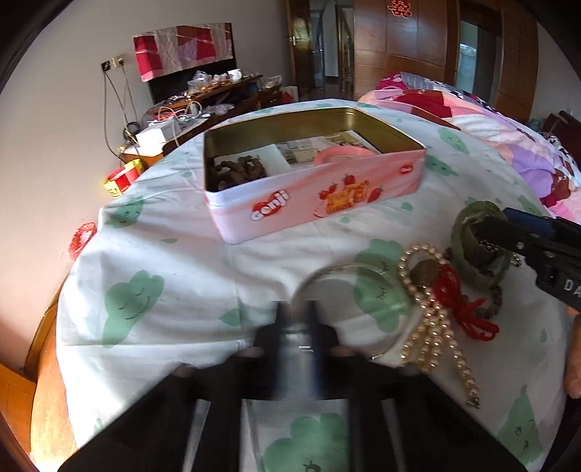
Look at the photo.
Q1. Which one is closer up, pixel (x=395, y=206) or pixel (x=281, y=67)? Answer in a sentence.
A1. In this photo, of pixel (x=395, y=206) and pixel (x=281, y=67), the one closer to the camera is pixel (x=395, y=206).

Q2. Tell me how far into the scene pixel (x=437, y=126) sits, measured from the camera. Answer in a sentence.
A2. Pixel (x=437, y=126) is at a depth of 0.291 metres.

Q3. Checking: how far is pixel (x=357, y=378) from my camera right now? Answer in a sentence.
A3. Pixel (x=357, y=378) is at a depth of 0.064 metres.

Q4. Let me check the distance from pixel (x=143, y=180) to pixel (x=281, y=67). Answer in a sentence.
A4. The real-world distance between pixel (x=143, y=180) and pixel (x=281, y=67) is approximately 2.945 metres.

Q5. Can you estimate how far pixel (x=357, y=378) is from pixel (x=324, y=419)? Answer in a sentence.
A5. The segment joining pixel (x=324, y=419) and pixel (x=357, y=378) has a length of 0.040 metres.

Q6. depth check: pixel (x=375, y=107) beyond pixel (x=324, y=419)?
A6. yes

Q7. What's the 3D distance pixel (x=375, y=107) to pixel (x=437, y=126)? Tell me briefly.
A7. Straight-line distance, pixel (x=375, y=107) to pixel (x=437, y=126): 0.131 metres.

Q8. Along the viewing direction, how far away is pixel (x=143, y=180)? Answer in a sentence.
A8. The distance from the camera to pixel (x=143, y=180) is 0.242 metres.

